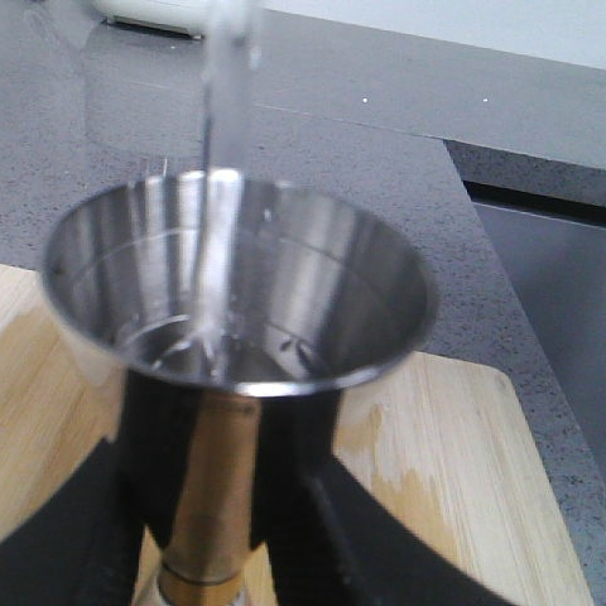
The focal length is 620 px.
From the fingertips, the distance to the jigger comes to 34 millimetres.
